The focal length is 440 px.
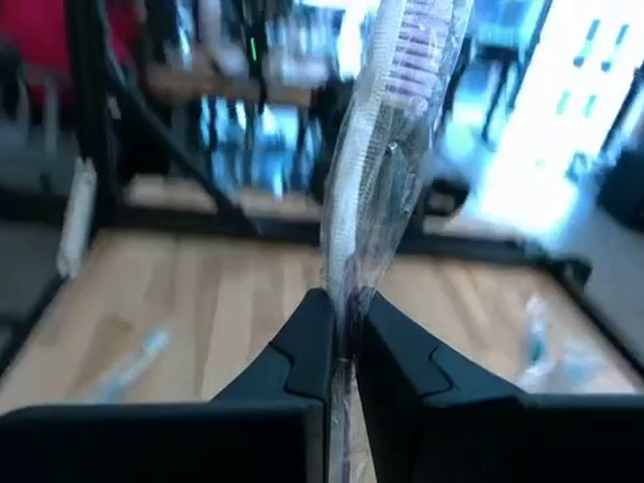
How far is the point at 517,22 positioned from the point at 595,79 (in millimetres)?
946

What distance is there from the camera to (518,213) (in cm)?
293.8

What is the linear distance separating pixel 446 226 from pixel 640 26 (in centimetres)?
452.6

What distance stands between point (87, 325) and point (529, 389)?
1.682 feet

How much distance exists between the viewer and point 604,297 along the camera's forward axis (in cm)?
228.4

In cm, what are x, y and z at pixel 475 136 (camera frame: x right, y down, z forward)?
(146.9, -101.1, 422.1)

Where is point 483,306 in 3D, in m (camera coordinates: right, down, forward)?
(0.234, 0.094, 0.641)

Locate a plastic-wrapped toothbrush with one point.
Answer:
(384,128)

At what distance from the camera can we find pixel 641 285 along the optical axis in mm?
2437

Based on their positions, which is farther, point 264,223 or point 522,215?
point 522,215

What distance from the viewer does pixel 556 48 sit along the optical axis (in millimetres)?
4373

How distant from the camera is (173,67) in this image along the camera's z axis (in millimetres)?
1596

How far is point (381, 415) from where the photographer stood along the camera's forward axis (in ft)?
0.26

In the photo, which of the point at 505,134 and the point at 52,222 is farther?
the point at 505,134

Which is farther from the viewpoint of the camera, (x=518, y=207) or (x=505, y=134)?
(x=505, y=134)

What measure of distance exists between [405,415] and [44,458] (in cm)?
4.9

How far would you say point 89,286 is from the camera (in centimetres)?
54.1

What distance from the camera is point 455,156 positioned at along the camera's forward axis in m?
3.70
